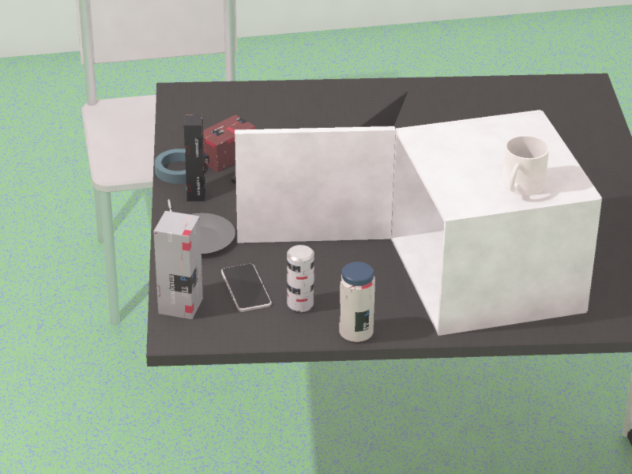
Figure out the length of the jar. (in m) Leave out the unit. 0.16
Width across the jar, please. (in m) Leave out the unit. 0.07
Which one is closer up, the jar or the box at pixel [223, 142]? jar
